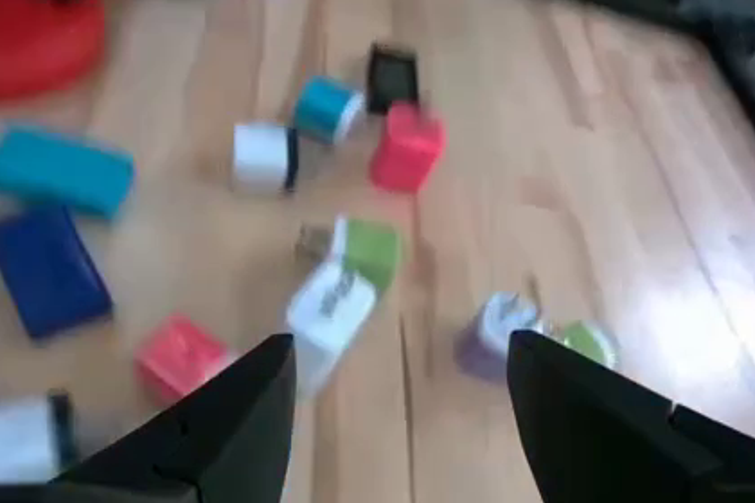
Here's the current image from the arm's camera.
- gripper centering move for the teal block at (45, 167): Left by 0.16 m, then up by 0.00 m.
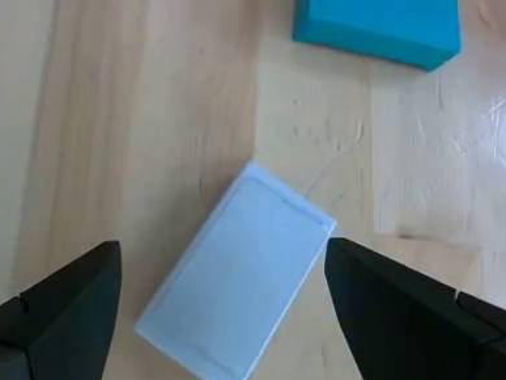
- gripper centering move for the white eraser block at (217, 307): Left by 0.00 m, then down by 0.02 m.
